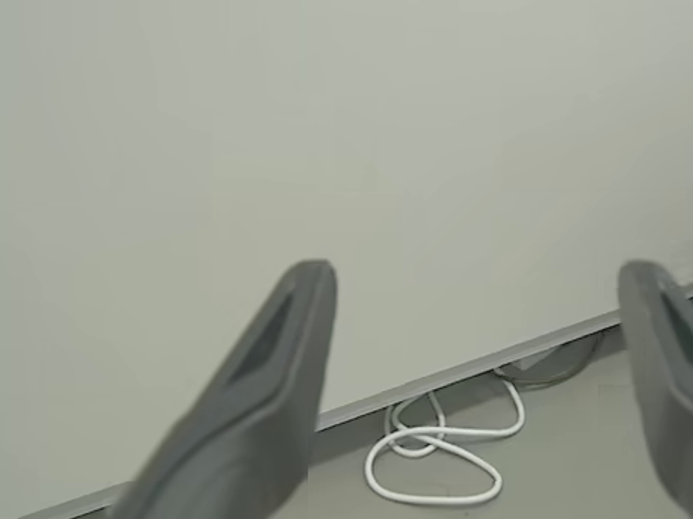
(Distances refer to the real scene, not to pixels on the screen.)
What's the distance between the spot at (659, 154) and the spot at (38, 494)? Close to 68.9 cm.
Is the spot at (364, 76) farther from the camera than the spot at (38, 494), or is it the other way around? The spot at (38, 494), by depth.
What's the camera-distance offset of the spot at (492, 397) beyond the spot at (68, 148)? 22.8 cm, approximately.
Is the spot at (92, 421) less than 58 cm out from the lens? Return a boolean. False
Work out how far the spot at (597, 417) is from the spot at (492, 397). Straight line: 12.4 cm.
Judge whether the spot at (597, 417) lies more than 100 cm away from the camera. Return a boolean. False
